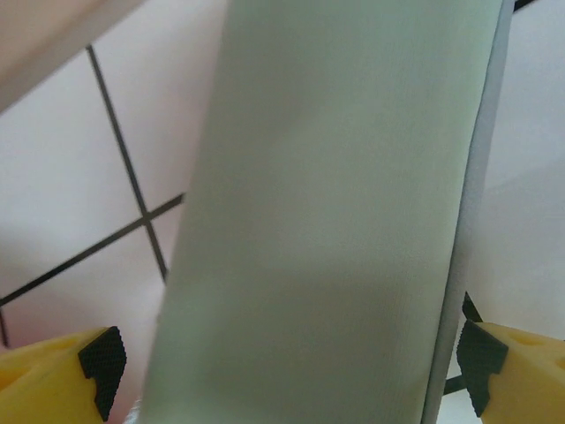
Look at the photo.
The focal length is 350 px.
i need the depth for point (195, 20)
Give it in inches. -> 6.1 inches.
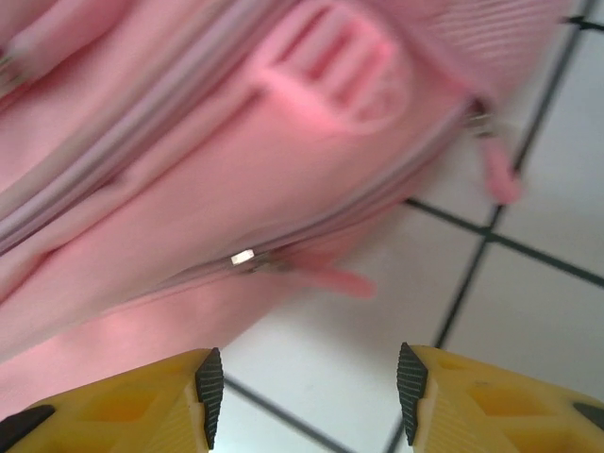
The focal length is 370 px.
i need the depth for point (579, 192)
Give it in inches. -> 5.6 inches.
